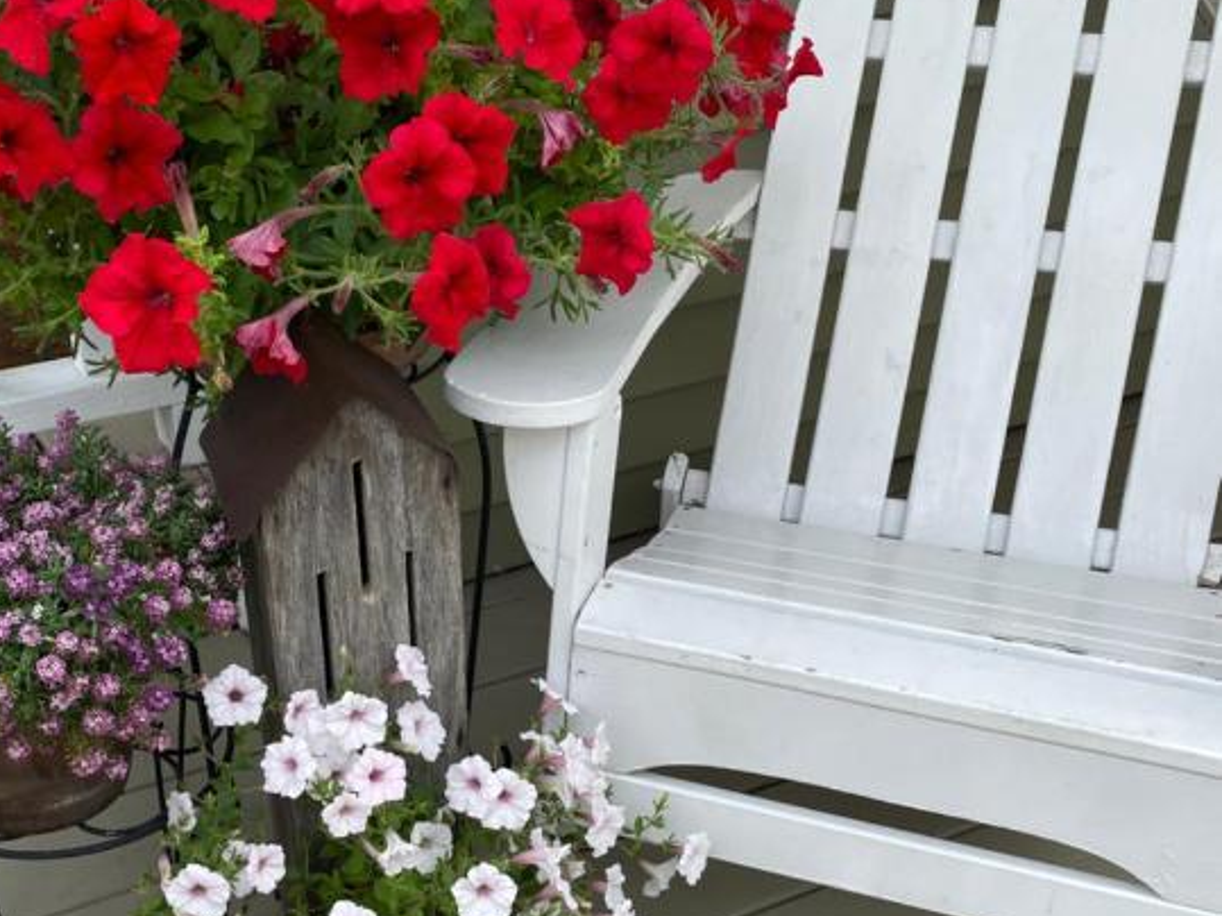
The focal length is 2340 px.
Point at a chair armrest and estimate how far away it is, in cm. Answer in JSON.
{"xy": [595, 345], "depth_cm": 194.7}
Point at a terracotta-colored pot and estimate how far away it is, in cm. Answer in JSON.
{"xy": [3, 776], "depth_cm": 189.1}
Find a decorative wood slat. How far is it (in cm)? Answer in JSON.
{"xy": [1014, 155], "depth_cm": 225.2}
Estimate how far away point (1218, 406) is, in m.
2.206
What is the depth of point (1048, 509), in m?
2.279
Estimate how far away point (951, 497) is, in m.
2.305
